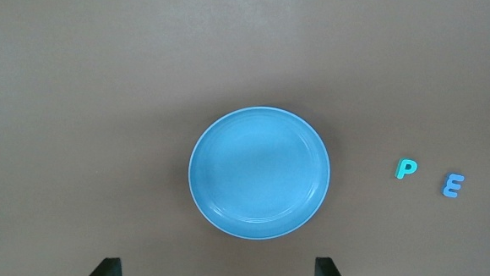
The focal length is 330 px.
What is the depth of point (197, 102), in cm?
45.5
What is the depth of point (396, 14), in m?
0.43
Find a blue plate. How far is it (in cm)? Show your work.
Pixel: (258, 167)
Opposite edges: (188, 173), (329, 173)
Span in the image = 329 − 188 = 141 px
Actual span ≈ 19.8 cm
Depth = focal length × actual span / span in the image = 330 × 19.8 / 141 = 46.3 cm
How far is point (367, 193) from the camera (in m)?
0.50
